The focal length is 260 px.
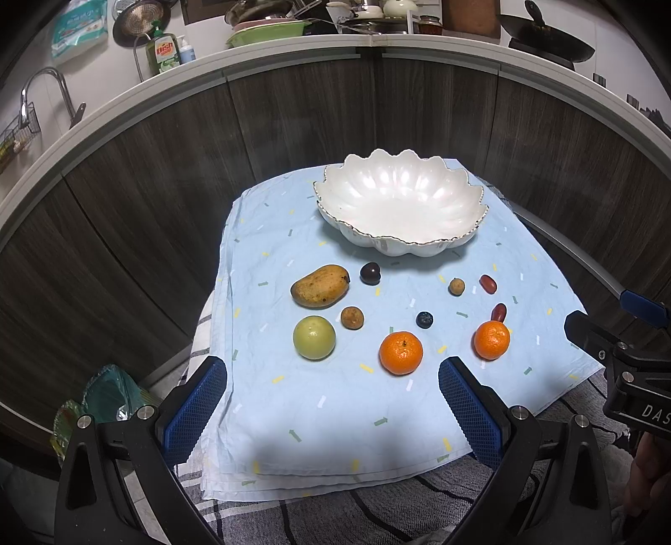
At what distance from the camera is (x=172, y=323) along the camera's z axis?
2.135 ft

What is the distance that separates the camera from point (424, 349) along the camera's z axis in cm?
27.7

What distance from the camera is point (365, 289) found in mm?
342

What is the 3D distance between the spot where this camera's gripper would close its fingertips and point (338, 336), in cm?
17.3

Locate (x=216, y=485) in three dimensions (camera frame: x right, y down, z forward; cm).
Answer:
(-11.3, 19.6, 17.4)

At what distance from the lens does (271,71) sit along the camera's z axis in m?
0.424

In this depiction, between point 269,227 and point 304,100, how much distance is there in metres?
0.375

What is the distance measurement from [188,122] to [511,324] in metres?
0.668

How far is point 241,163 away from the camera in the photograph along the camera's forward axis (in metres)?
0.539

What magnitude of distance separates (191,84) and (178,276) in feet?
1.542

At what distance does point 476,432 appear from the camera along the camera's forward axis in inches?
2.66

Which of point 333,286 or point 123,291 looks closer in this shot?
point 333,286

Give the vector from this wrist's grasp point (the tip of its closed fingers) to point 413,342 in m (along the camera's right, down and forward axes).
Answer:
(0.083, 0.024, 0.121)

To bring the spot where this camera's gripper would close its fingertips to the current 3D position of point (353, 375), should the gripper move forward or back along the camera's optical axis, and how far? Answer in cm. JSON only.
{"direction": "forward", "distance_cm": 13.8}

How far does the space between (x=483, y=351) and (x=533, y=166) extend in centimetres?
48.0

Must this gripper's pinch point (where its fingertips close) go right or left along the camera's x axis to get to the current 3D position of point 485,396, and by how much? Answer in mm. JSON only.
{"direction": "right", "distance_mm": 53}

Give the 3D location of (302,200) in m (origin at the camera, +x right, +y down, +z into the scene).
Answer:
(-0.059, -0.165, 0.484)

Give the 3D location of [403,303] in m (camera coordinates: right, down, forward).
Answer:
(0.090, 0.024, 0.322)

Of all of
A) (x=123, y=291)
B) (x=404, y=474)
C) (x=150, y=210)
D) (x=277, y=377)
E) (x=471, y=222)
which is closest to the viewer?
(x=404, y=474)

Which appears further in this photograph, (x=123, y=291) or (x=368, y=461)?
(x=123, y=291)

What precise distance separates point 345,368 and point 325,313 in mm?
78

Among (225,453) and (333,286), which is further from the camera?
(333,286)

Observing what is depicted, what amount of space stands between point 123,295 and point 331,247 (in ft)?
1.789

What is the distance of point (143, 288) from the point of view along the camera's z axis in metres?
0.530

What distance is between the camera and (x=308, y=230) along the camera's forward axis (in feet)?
1.396

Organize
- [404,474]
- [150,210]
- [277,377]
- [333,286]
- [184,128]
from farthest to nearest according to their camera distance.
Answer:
[150,210] → [184,128] → [333,286] → [277,377] → [404,474]

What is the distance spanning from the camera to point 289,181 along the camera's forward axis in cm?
54.1
